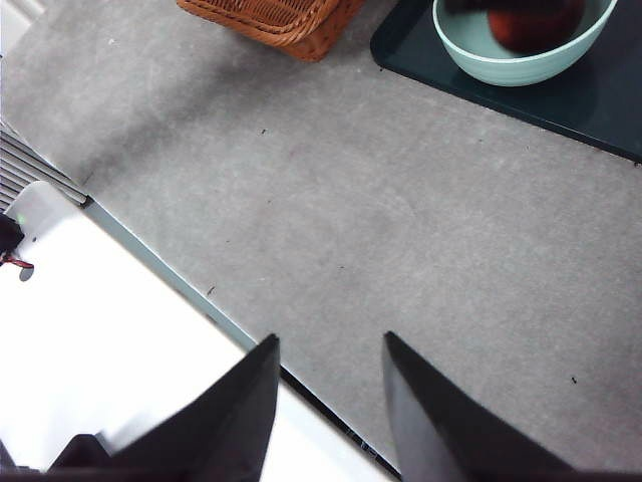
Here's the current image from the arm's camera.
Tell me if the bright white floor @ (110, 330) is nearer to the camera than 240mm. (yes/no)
no
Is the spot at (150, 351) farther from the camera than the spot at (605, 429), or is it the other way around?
the spot at (150, 351)
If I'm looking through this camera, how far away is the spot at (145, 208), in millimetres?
approximately 444mm
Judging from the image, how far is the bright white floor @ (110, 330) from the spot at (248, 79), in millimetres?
approximately 274mm
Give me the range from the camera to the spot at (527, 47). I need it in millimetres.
approximately 327mm
